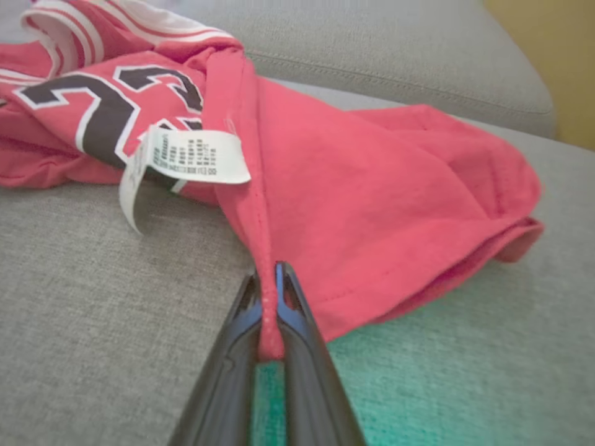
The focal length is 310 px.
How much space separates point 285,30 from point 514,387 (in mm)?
415

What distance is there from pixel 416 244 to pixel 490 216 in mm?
44

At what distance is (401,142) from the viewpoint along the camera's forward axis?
0.474 ft

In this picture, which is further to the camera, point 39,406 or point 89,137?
point 89,137

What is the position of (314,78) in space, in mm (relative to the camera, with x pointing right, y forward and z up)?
(19, 378, 171)

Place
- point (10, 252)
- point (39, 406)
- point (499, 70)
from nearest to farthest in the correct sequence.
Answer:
point (39, 406) → point (10, 252) → point (499, 70)

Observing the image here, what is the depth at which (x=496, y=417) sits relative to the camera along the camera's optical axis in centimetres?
9.3

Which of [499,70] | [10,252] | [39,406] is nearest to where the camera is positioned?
[39,406]

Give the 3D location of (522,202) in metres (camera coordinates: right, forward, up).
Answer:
(0.093, 0.136, 0.008)

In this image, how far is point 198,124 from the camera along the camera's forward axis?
13.8 centimetres

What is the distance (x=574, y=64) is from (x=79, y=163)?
1.968 feet

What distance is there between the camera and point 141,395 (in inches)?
3.01

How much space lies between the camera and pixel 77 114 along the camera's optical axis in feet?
0.378

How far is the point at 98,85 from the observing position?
0.132m

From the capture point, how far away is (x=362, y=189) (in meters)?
0.127

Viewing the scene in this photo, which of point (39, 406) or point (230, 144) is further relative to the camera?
point (230, 144)

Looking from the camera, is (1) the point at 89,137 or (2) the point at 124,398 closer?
(2) the point at 124,398

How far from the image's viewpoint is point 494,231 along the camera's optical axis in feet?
0.391

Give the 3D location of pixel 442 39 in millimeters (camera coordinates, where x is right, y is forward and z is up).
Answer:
(184, 420, 233)

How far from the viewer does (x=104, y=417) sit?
0.071m

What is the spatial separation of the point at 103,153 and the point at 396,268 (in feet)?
0.385

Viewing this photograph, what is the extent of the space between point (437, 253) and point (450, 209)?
2.6cm

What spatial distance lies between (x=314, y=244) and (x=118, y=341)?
0.073 metres
